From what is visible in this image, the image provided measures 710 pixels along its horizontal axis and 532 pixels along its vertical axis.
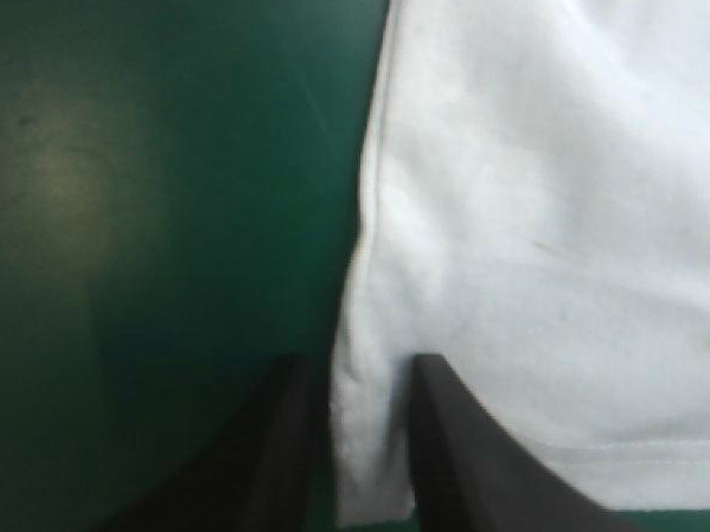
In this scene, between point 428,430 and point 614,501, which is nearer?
point 428,430

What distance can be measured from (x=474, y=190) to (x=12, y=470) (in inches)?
4.12

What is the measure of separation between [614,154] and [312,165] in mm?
55

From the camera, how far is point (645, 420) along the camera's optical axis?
0.404 ft

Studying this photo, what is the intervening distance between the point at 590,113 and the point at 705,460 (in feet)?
0.27

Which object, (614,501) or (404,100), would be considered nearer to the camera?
(404,100)

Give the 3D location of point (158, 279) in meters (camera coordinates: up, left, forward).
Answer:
(-0.002, 0.036, 0.108)

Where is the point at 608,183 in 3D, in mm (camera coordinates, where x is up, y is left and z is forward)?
(15, -47, 108)

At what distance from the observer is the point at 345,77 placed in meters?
0.10

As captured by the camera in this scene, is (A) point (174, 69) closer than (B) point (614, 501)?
Yes

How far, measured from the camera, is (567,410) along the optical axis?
121 mm

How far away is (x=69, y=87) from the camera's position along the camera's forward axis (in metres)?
0.10

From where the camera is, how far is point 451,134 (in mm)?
103

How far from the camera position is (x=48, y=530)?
12.3cm

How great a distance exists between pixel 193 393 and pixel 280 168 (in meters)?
0.05

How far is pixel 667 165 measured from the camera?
0.11 metres

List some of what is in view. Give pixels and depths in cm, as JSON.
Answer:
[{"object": "T-shirt", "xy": [555, 223], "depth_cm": 11.0}]

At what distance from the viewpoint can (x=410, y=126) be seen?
0.10 metres
